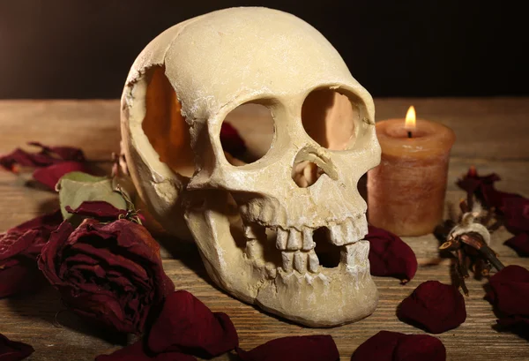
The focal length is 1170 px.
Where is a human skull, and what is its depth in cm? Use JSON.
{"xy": [270, 187], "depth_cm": 58.5}
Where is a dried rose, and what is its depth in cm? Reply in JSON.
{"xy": [108, 272], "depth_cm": 56.4}
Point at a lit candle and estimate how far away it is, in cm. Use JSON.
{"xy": [409, 176], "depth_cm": 66.3}
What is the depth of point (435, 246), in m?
0.671
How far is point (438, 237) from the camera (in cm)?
68.2
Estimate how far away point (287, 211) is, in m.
0.584
